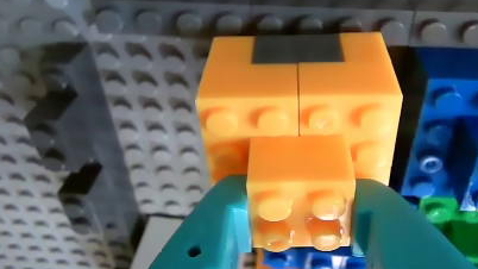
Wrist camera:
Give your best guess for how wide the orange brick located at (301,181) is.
16 mm
